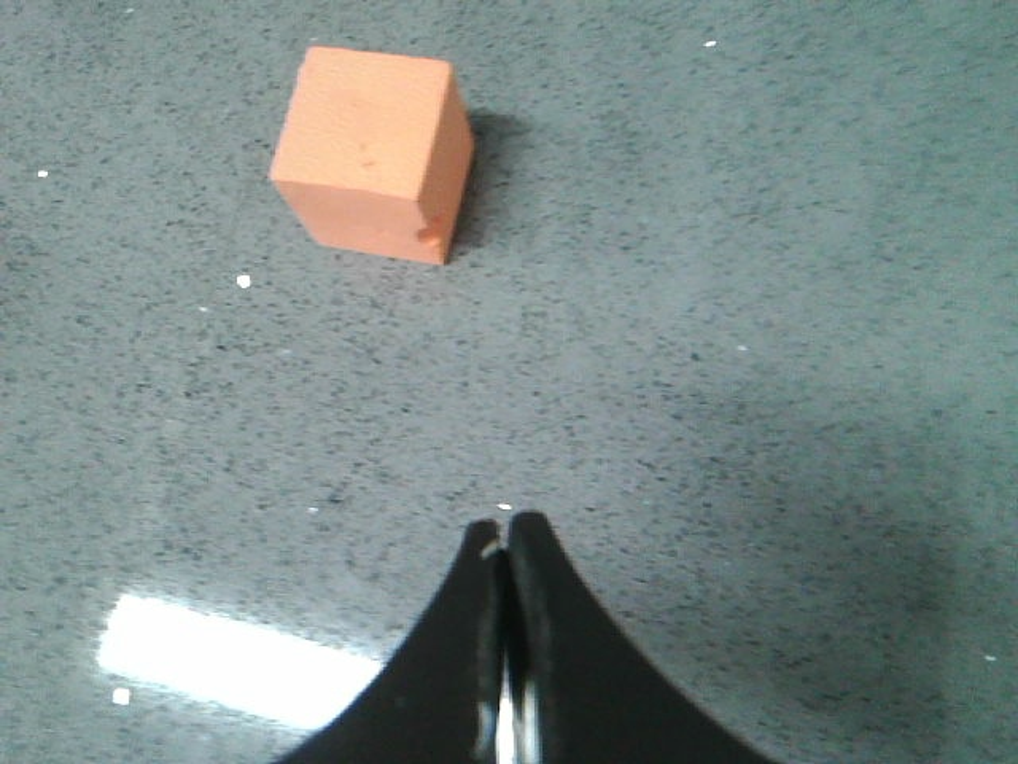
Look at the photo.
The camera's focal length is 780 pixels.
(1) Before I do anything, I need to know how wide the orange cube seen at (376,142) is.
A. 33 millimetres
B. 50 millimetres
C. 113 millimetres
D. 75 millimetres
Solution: D
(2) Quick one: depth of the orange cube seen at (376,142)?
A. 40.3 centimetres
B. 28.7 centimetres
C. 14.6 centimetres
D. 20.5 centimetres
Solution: B
